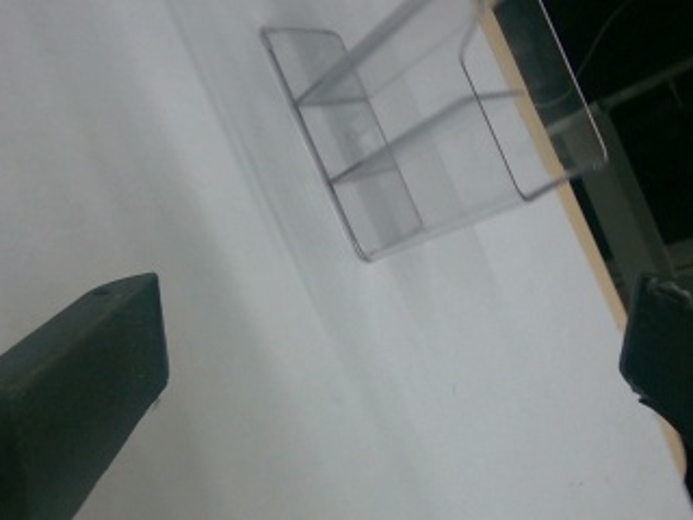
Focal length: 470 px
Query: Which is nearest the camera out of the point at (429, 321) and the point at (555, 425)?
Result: I'd say the point at (429, 321).
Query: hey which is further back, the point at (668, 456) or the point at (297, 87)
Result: I'd go with the point at (668, 456).
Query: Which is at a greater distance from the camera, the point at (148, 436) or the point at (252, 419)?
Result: The point at (252, 419) is more distant.
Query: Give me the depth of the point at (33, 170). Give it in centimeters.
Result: About 14.6 cm.
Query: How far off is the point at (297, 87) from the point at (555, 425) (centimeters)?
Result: Close to 26.0 cm.
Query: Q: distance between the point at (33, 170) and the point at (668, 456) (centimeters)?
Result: Close to 50.1 cm.
